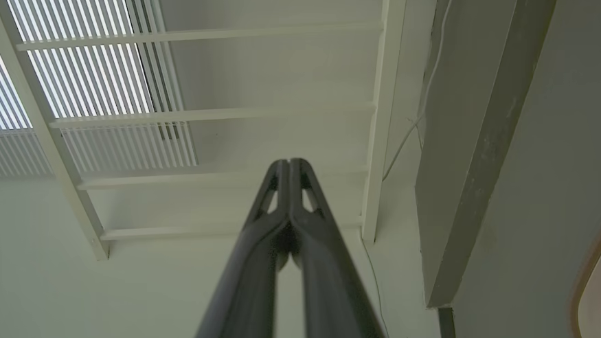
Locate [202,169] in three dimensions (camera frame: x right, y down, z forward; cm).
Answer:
(-32.9, 0.0, 111.8)

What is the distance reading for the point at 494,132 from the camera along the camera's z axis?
2.355 feet

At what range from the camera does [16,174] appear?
1.125m

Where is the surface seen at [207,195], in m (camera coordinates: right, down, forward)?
(-0.301, 0.084, 1.080)

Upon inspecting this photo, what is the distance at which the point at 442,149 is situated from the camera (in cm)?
90.2

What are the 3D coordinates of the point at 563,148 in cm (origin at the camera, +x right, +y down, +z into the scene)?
(45.3, -3.7, 59.8)

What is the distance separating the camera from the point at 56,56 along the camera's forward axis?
76.4 centimetres

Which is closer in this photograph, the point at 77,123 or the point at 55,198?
the point at 77,123

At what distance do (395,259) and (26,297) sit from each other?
1.164 m

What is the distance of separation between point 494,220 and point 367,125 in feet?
1.450

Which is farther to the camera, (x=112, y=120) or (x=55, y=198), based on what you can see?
(x=55, y=198)

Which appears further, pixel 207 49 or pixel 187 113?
pixel 207 49

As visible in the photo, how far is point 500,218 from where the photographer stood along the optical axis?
2.631 feet

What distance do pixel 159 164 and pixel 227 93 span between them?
317 millimetres

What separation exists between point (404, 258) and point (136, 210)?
85.7 cm

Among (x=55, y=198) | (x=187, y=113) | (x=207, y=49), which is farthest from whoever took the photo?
(x=55, y=198)

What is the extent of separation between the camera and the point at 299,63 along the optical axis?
978mm

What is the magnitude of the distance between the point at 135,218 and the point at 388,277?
2.660ft

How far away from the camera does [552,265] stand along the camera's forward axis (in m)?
0.653

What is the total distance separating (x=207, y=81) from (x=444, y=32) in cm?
65.9

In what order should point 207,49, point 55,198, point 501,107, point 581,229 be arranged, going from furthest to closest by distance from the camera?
point 55,198 > point 207,49 > point 501,107 > point 581,229

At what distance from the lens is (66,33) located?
73.4 cm

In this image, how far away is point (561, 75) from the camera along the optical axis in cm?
58.1
